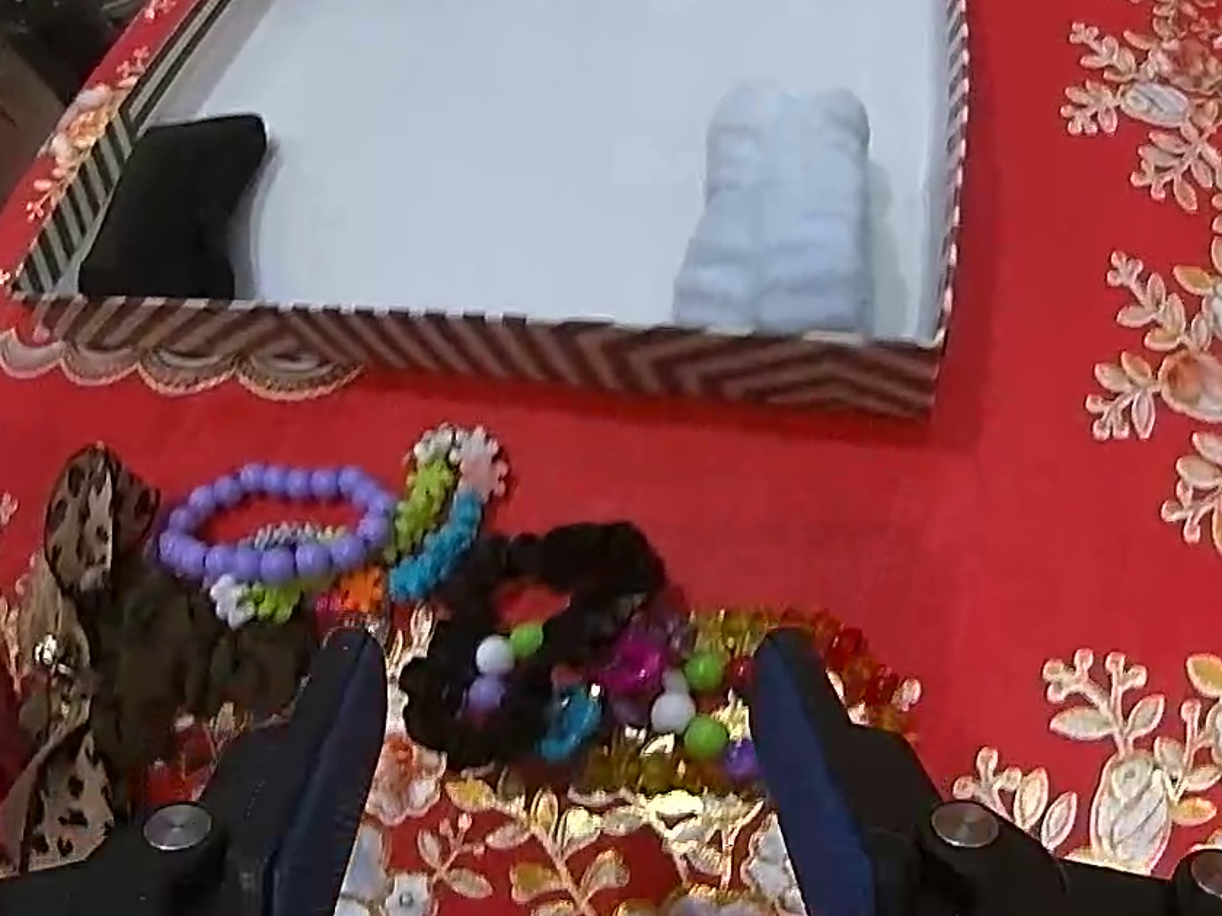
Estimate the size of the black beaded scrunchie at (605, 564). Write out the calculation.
Actual span ~ 6.7 cm
Edges: (423, 745), (600, 523)
Apparent span = sqrt((600 - 423)**2 + (745 - 523)**2) = 284 px
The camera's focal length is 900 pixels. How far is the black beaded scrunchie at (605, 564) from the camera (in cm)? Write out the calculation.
Distance = focal length * actual span / apparent span = 900 * 6.7 / 284 = 21.2 cm
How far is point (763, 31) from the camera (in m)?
0.290
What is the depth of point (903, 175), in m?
0.243
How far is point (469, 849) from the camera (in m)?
0.195
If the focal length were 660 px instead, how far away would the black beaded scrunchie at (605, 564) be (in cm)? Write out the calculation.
Distance = focal length * actual span / apparent span = 660 * 6.7 / 284 = 15.6 cm
